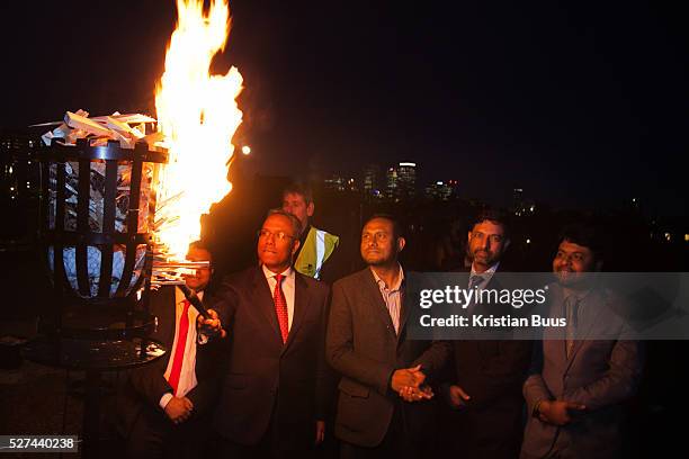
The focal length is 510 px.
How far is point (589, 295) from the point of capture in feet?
13.3

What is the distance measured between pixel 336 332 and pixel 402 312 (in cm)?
58

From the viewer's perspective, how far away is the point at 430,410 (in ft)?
13.4

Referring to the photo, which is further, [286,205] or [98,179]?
[286,205]

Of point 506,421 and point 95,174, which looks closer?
point 95,174

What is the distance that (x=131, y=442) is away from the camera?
159 inches

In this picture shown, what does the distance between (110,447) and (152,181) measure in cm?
359

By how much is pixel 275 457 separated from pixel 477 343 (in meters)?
1.80

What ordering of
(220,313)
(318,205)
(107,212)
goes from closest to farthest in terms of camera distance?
(107,212) → (220,313) → (318,205)

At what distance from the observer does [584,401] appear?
3.71 meters

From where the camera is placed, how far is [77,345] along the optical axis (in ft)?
8.32

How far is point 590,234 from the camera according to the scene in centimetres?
420

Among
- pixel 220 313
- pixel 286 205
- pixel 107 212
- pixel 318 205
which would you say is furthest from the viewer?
pixel 318 205

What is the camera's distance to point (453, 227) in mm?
6707

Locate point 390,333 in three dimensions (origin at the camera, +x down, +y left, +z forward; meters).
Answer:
(0.84, -0.37, 4.14)

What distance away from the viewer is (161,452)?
4098mm

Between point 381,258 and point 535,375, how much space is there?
154 centimetres

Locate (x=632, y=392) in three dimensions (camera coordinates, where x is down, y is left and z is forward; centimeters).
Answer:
(119, -210, 373)

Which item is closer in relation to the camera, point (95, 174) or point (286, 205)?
point (95, 174)

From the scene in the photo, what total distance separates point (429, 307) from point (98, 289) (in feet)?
8.75

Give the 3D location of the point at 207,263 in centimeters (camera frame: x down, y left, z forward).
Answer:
(17, 68, 255)

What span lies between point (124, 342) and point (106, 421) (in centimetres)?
328

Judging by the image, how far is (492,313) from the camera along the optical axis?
13.5 ft
